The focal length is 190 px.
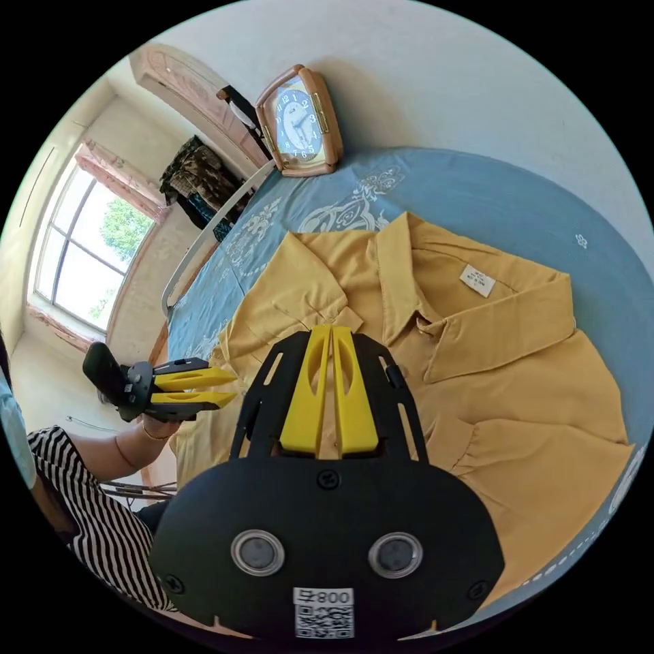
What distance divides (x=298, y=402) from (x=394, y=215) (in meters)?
0.354

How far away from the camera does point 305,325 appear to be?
301mm

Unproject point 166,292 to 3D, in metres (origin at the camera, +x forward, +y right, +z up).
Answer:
(0.738, -0.805, 0.201)

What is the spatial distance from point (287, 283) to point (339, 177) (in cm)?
38.3

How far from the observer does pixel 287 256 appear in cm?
38.5

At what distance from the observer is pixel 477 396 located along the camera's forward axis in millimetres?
150

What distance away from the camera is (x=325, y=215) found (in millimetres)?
408

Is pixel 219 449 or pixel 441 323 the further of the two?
pixel 219 449

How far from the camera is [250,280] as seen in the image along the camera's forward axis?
476mm

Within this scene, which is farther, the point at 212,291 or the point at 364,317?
the point at 212,291

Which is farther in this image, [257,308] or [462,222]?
[257,308]

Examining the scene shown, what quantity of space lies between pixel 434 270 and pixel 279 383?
9.23 inches

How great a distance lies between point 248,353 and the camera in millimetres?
357

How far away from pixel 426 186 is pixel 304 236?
0.280 m

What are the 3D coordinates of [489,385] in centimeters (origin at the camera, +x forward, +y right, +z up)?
(14.5, 16.0, -5.2)

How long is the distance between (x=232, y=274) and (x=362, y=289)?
1.577 feet

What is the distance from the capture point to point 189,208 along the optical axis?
177.2 centimetres

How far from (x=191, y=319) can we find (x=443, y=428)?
816 millimetres

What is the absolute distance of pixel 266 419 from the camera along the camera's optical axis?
0.213ft

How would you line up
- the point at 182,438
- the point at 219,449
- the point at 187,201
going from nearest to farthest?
the point at 219,449 → the point at 182,438 → the point at 187,201

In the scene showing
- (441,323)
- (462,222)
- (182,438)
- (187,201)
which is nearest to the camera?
(441,323)

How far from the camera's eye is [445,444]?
147 mm

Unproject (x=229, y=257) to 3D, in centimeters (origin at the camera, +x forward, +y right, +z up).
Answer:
(63.4, -37.0, 28.3)
